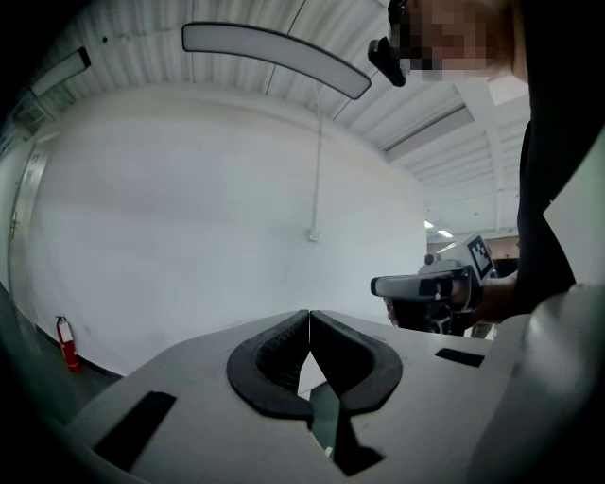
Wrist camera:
Question: Give me the range from the camera to the point at (x=379, y=158). (in cm) Use a full sentence.
Answer: The point at (x=379, y=158) appears at a camera distance of 148.1 cm.

Question: camera to the plain white wall seen at (x=189, y=236) distance pls
(in cm) Use a full sentence.
Answer: From the viewpoint of this photo, the plain white wall seen at (x=189, y=236) is 73.3 cm away.

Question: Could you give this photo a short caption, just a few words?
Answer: Gripper's view of a white-walled room

Question: Distance from camera to the point at (x=282, y=140): does it exceed 60 cm? Write 1 for yes and 0 for no.
Answer: 1

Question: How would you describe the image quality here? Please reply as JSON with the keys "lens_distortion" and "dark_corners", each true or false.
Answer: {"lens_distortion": true, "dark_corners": true}

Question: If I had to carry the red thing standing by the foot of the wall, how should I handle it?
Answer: Lift it by its top handle, keep it upright, and avoid squeezing the lever.

